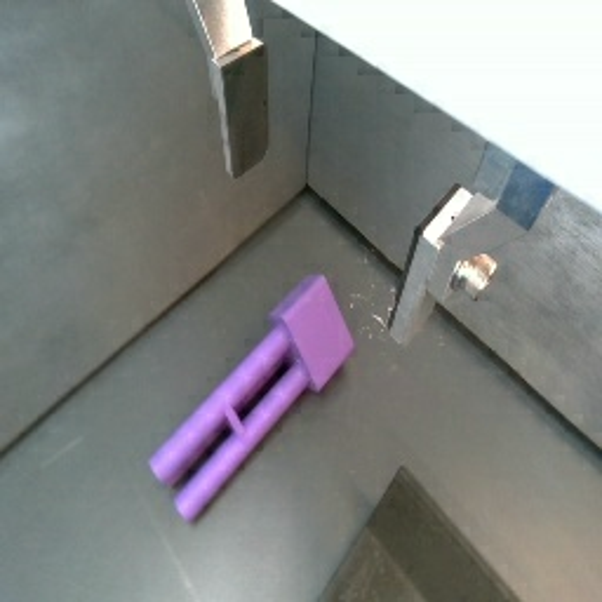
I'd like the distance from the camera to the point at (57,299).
27.8 centimetres
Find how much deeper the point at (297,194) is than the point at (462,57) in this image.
32.6 centimetres
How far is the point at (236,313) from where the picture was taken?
32.6 centimetres
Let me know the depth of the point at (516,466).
26.6 centimetres
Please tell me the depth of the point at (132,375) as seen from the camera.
30.0 centimetres
